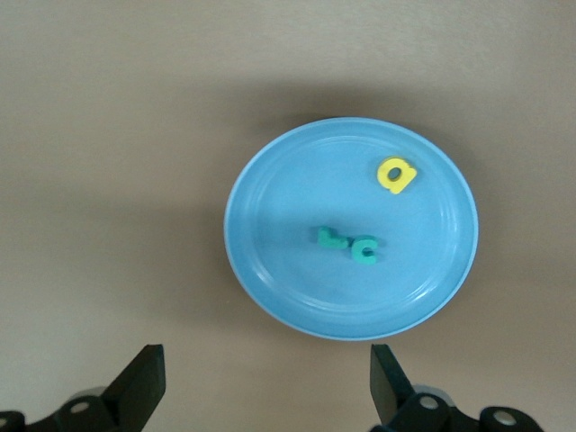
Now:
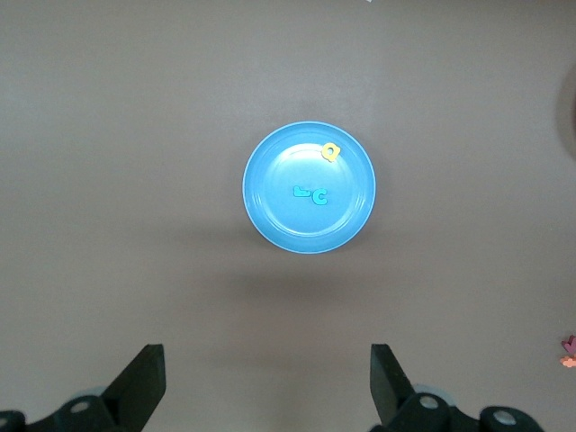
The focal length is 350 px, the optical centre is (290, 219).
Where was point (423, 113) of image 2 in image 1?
out of view
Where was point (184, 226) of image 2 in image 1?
[137, 265]
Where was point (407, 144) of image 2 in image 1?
[561, 169]
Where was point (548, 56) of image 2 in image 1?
out of view
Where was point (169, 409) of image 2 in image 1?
out of view
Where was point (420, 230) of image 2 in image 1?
[539, 319]
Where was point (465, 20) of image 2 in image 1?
out of view
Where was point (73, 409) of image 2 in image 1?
on the gripper
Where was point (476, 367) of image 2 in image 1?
out of view
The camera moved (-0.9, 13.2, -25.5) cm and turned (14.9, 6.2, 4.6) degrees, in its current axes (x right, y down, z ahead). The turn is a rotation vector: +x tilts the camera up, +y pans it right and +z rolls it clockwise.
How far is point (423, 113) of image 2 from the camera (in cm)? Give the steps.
Same point in image 1: out of view, so can't triangulate
Depth by eye ≈ 52.2 cm
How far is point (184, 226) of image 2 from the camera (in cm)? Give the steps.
Same point in image 1: (137, 265)
Lens distortion: small
Without the rotation = (137, 265) rotated by (-14.9, -6.2, -4.6) degrees = (83, 385)
Parallax in y = 385 − 226 = 159 px
Pixels from centre = 385 − 219 = 166 px
Depth = (focal length × move down − pixels from centre × move ahead) / parallax = (350 × 13.2 − 166 × (-25.5)) / 159 = (4620 − (-4233)) / 159 = 8853 / 159 = 55.7 cm
